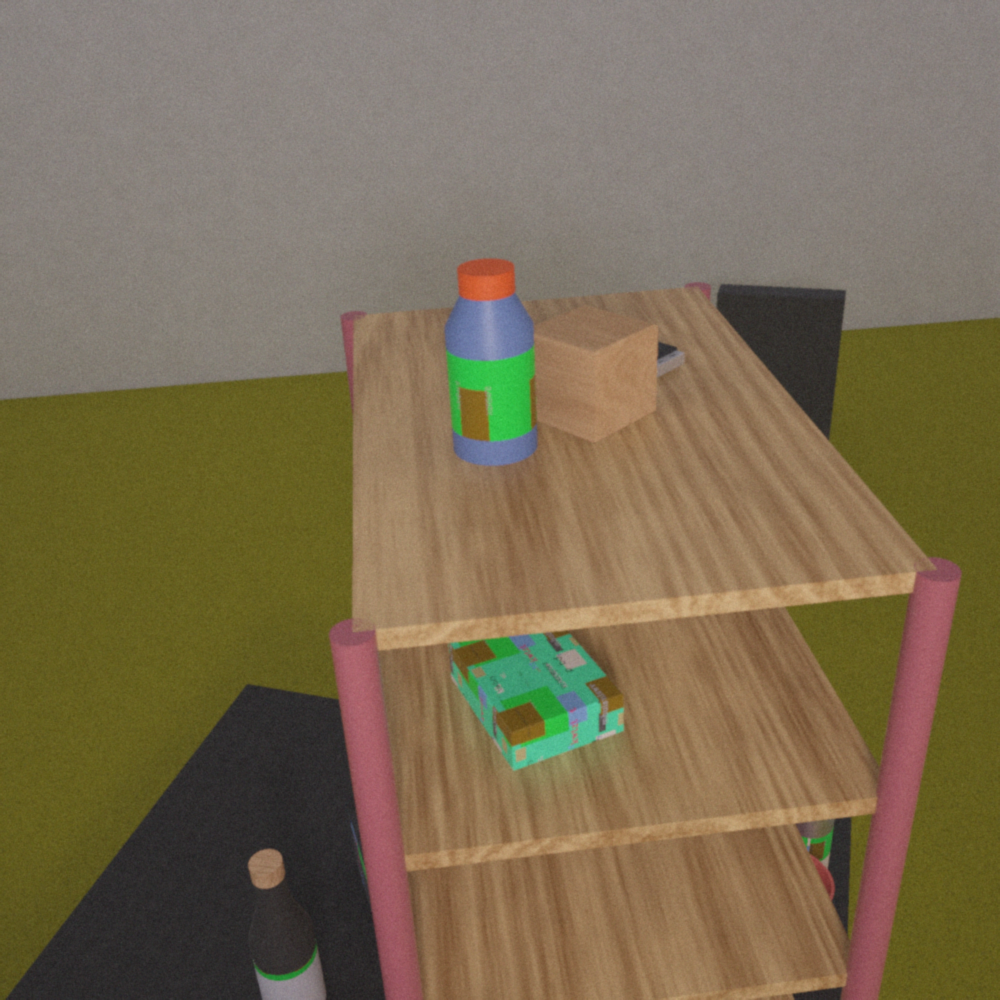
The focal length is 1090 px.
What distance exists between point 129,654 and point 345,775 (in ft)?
4.865

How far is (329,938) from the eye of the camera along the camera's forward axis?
117.8cm

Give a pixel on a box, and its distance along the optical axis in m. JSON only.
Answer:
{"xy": [536, 694], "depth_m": 0.601}

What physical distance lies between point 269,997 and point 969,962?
1327mm

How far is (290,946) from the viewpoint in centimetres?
99.9

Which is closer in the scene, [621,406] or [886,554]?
[886,554]

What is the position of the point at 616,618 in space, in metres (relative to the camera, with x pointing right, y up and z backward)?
(0.052, -0.053, -0.484)

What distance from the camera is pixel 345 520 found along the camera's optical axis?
3.205m

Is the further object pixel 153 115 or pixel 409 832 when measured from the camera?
pixel 153 115

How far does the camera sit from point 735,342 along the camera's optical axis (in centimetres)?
73.5

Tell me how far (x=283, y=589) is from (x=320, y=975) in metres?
1.911

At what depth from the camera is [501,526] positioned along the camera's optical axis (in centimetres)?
54.2

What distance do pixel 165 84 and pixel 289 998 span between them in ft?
10.887

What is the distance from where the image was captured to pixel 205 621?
9.173 feet

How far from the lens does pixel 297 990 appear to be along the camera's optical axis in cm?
102.4

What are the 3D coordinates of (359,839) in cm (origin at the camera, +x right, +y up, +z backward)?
(-15.5, -37.4, -119.9)

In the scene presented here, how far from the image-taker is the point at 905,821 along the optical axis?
1.827ft

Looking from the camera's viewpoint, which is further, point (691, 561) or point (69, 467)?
point (69, 467)
